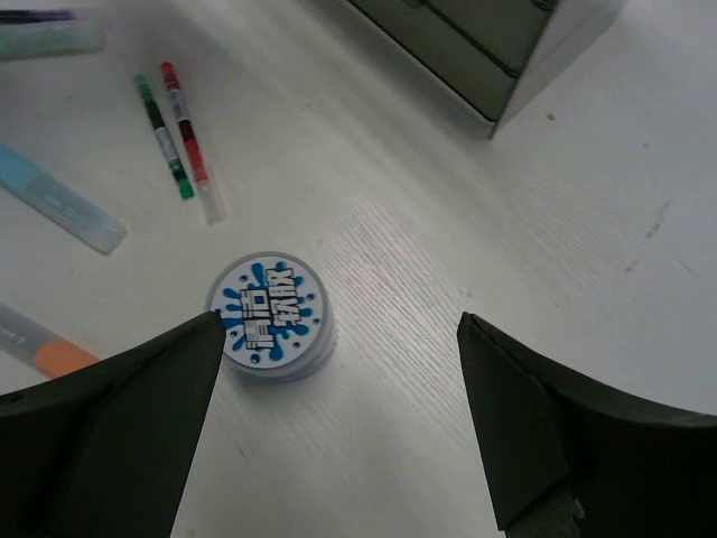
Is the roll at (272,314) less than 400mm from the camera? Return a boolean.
True
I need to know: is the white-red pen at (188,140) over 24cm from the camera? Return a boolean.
True
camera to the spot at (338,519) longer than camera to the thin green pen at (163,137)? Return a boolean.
False
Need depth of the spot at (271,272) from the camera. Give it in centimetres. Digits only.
22.8
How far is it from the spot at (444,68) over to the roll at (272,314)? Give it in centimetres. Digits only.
21.9
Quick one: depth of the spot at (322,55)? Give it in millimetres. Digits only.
350
